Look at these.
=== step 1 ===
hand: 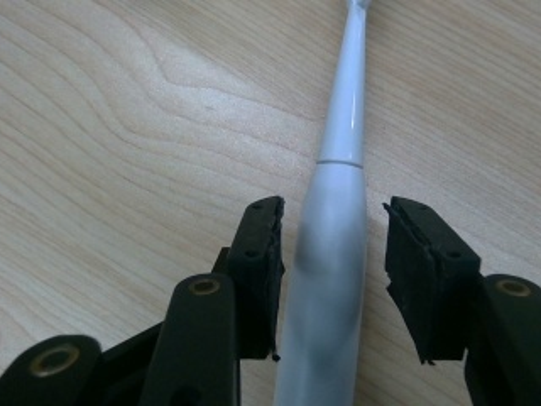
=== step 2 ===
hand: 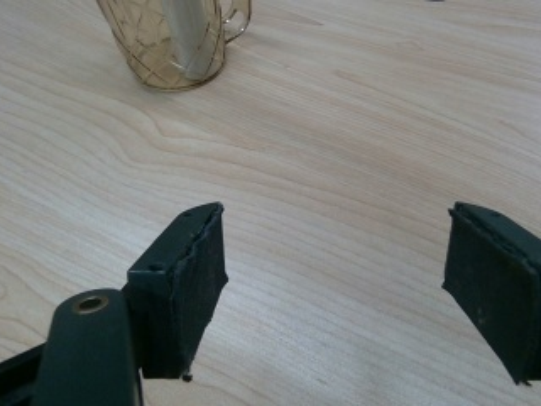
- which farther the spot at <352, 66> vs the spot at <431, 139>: spot at <352, 66>
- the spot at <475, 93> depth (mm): 241
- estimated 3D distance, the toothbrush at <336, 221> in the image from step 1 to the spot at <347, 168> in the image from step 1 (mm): 15
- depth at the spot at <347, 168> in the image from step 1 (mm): 97
